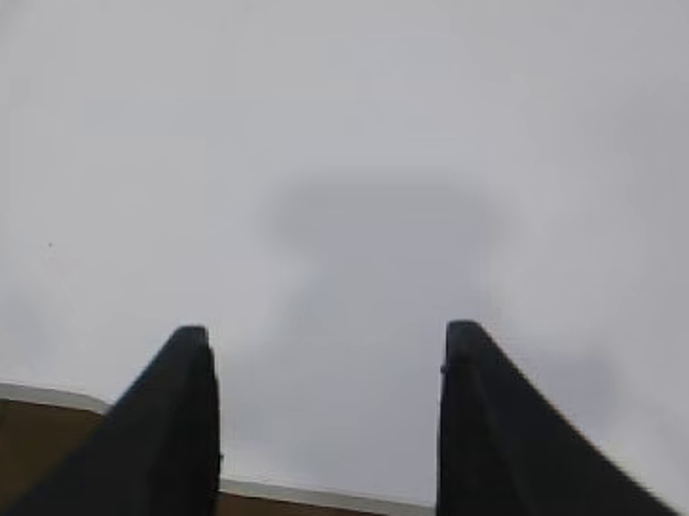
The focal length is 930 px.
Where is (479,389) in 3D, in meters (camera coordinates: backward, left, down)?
(-0.100, -0.014, 0.014)

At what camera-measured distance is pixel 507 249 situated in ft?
1.36

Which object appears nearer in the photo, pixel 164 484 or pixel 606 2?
pixel 164 484

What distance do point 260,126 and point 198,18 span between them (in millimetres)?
78

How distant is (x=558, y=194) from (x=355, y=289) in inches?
4.27

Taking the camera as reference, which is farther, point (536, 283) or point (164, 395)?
point (536, 283)

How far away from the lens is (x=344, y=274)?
40.5cm

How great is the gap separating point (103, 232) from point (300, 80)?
0.12m

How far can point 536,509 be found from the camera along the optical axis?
0.08 m

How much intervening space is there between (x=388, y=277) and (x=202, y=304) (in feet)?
0.26

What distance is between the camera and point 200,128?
1.445 feet

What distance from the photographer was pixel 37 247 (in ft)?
1.32

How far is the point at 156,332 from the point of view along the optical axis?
38.7cm

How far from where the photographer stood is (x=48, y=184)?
0.42 meters

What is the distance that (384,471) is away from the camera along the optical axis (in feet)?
1.19

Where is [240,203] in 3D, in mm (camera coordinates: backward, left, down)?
(-420, 47, -25)

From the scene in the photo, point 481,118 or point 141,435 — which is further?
point 481,118
